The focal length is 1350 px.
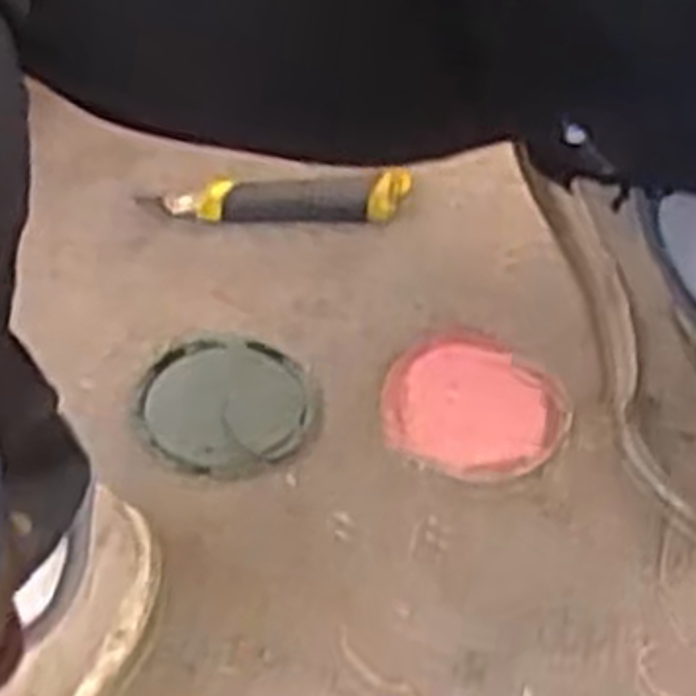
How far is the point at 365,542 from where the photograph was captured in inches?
26.78

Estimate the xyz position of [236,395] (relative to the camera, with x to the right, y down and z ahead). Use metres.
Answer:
(-0.060, 0.026, 0.744)

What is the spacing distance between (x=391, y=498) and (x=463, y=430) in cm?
5.9

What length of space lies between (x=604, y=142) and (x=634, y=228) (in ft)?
0.634

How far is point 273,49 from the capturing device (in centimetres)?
40.4

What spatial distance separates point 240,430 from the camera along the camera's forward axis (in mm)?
728

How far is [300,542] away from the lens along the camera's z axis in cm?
68.0

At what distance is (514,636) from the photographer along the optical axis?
64.4 cm

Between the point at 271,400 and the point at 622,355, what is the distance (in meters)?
0.191

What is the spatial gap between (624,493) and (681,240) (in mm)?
156

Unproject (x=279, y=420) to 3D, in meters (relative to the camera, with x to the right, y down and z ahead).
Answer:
(-0.036, 0.039, 0.733)

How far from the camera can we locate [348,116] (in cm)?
45.4

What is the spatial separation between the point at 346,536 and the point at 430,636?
0.070 meters

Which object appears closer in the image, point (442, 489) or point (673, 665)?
point (673, 665)

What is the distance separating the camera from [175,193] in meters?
0.847

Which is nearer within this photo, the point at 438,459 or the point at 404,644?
the point at 404,644

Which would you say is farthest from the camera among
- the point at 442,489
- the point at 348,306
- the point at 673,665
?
the point at 348,306

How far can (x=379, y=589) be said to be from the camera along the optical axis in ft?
2.168

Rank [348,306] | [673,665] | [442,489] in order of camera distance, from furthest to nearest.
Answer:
[348,306] → [442,489] → [673,665]

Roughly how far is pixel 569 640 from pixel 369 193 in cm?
32.0

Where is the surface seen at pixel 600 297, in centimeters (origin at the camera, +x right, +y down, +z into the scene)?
(13.4, -2.7, 70.8)

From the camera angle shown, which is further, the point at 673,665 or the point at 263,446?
the point at 263,446

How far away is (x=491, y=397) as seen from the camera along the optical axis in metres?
0.738
